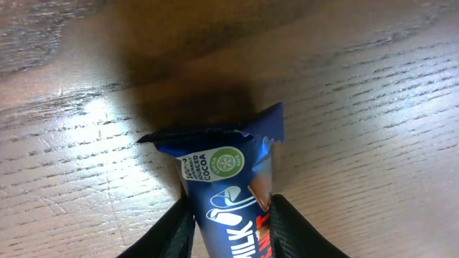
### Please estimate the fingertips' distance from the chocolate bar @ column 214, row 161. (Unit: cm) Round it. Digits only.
4

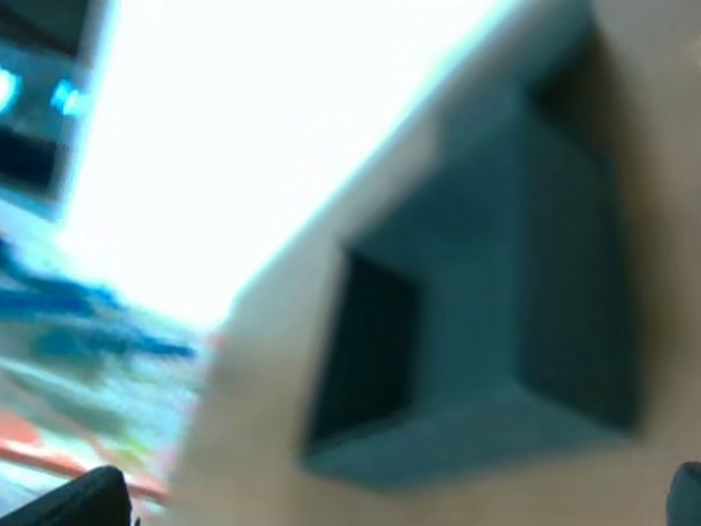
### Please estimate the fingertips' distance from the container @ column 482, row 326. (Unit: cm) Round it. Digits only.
28

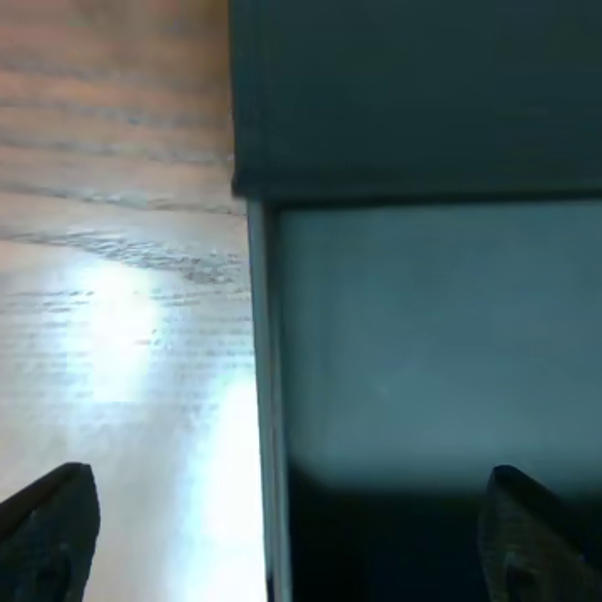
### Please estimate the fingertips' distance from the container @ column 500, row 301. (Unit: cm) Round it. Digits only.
12

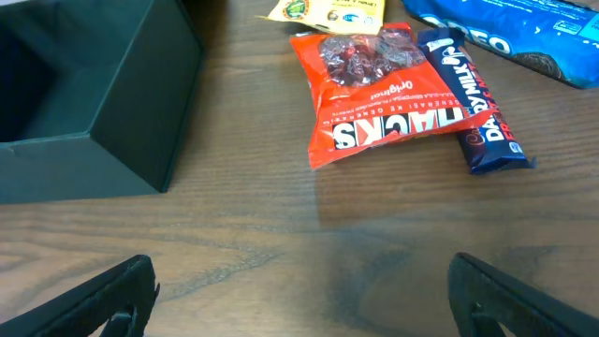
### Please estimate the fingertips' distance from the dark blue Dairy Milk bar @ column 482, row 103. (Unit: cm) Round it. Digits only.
19

